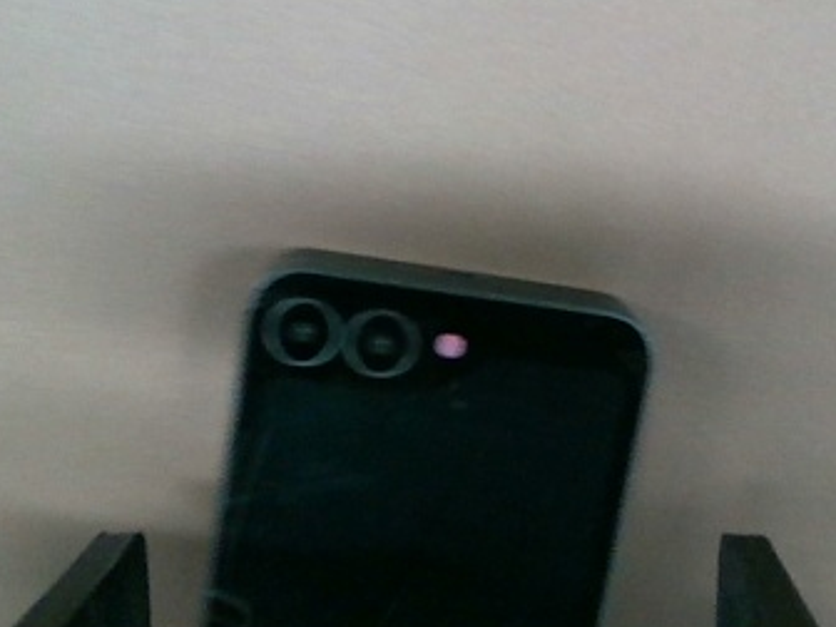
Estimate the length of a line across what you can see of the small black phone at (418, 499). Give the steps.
Actual size ≈ 6.5 cm
Endpoints: (227, 472), (616, 528)
Size in pixels = sqrt((616 - 227)^2 + (528 - 472)^2) = 393 px
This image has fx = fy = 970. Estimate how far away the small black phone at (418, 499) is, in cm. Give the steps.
Depth = focal length * actual size / size in pixels = 970 * 6.5 / 393 = 16.0 cm
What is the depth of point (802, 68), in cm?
17.7
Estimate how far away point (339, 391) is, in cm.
15.5
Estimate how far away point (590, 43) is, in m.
0.173
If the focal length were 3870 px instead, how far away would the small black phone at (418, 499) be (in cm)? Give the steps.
Depth = focal length * actual size / size in pixels = 3870 * 6.5 / 393 = 64.0 cm
